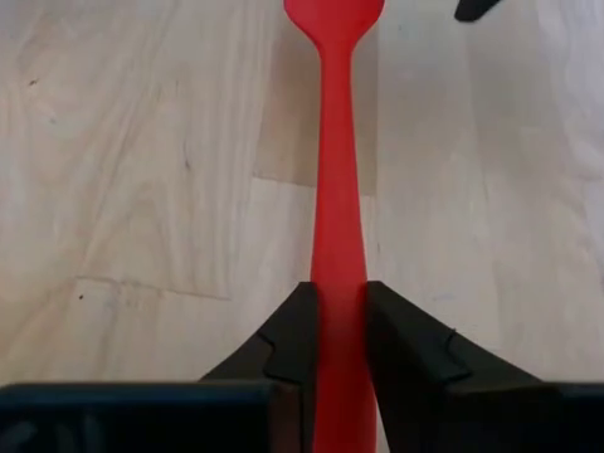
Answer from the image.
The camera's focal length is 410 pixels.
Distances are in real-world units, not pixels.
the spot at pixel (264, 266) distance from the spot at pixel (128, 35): 11 centimeters
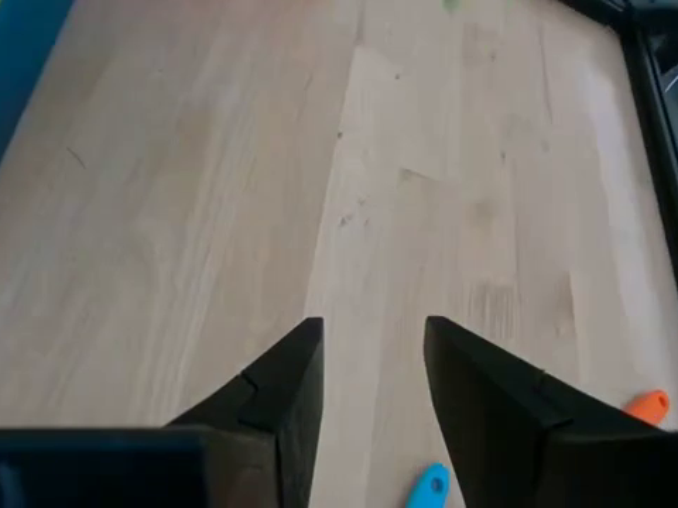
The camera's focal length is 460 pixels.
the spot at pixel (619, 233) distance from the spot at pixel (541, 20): 24 centimeters
